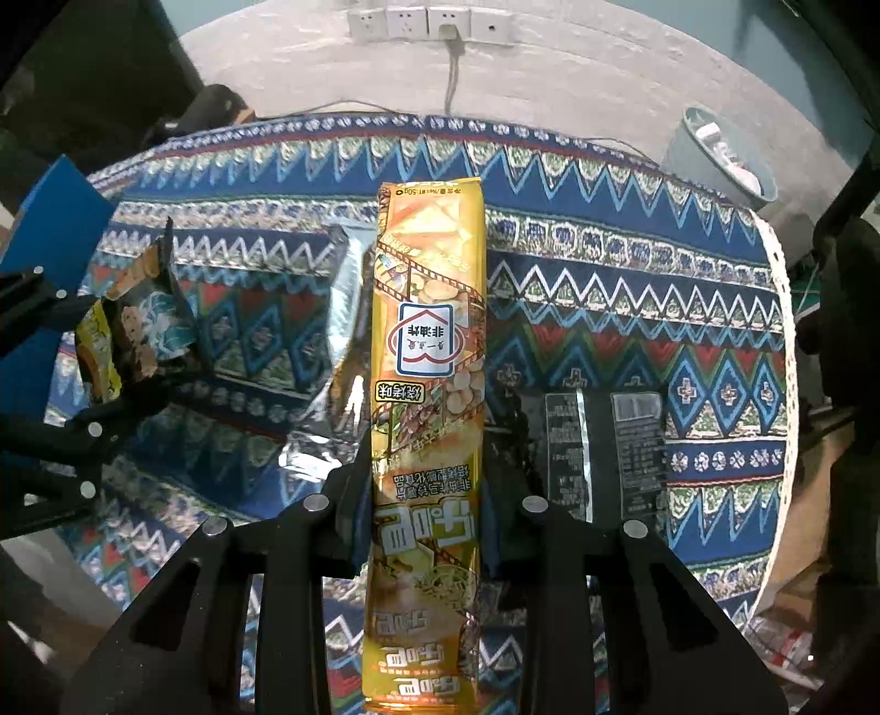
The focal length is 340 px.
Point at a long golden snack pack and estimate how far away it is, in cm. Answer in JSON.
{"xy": [429, 352], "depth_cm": 10.1}
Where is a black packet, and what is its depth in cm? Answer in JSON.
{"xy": [605, 446], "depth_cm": 13.5}
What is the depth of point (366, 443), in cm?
10.2
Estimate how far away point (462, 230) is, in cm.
11.3
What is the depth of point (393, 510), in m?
0.09
